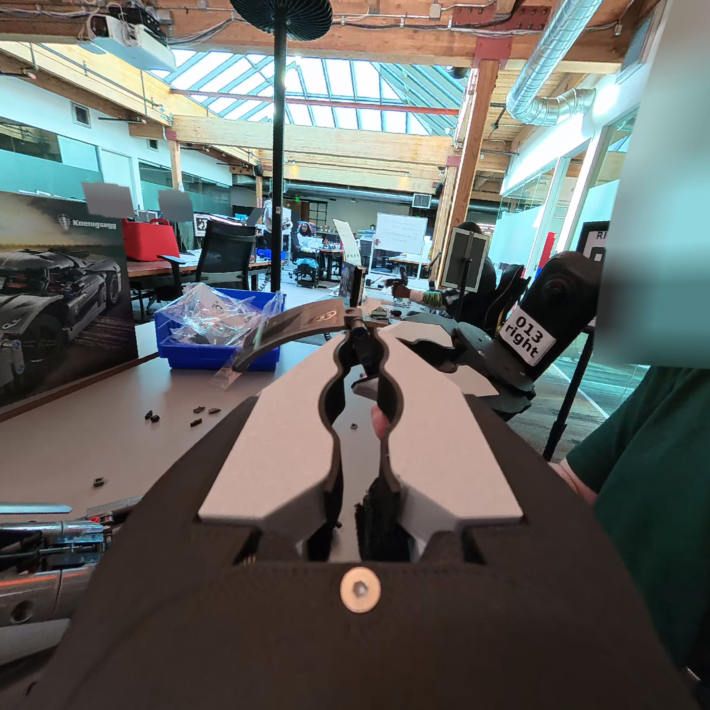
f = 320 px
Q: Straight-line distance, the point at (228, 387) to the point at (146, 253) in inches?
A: 95.6 inches
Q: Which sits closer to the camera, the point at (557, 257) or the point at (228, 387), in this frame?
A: the point at (557, 257)
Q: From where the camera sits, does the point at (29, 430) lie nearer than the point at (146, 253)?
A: yes
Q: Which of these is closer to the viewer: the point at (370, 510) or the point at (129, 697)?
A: the point at (129, 697)
